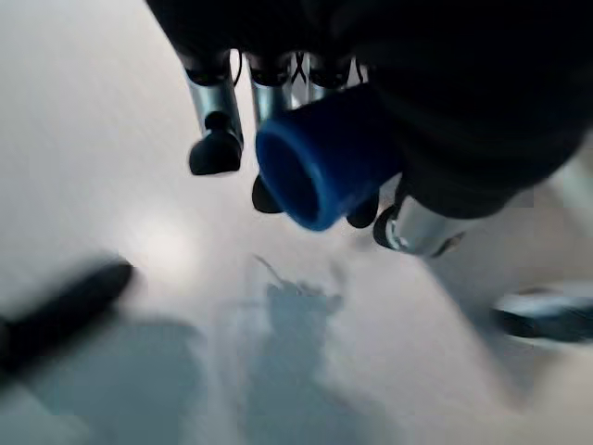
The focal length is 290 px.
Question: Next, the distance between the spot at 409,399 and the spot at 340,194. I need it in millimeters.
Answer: 363 millimeters

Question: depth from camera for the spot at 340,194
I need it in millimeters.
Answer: 76 millimeters

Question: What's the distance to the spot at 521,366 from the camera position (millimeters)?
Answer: 407 millimeters

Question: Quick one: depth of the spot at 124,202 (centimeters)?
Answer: 33.5 centimeters

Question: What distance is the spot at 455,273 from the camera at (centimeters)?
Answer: 42.5 centimeters

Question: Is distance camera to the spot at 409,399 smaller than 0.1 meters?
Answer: no

